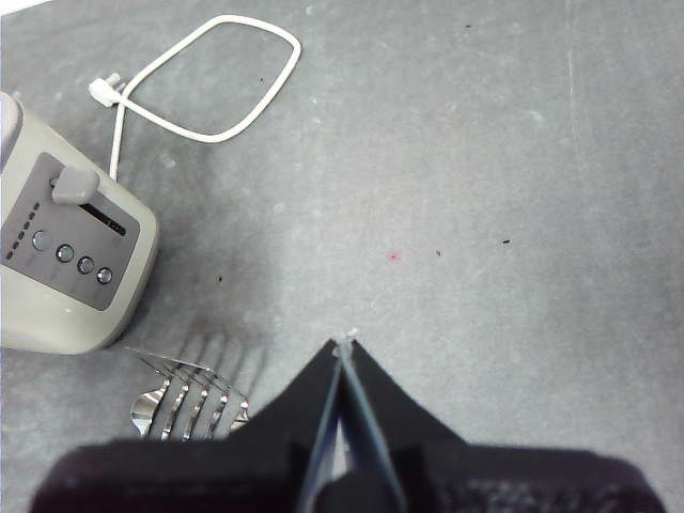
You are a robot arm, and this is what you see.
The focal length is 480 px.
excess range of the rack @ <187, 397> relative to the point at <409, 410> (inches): 12
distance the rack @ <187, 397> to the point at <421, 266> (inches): 9
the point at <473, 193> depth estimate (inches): 16
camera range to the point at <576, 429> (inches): 12
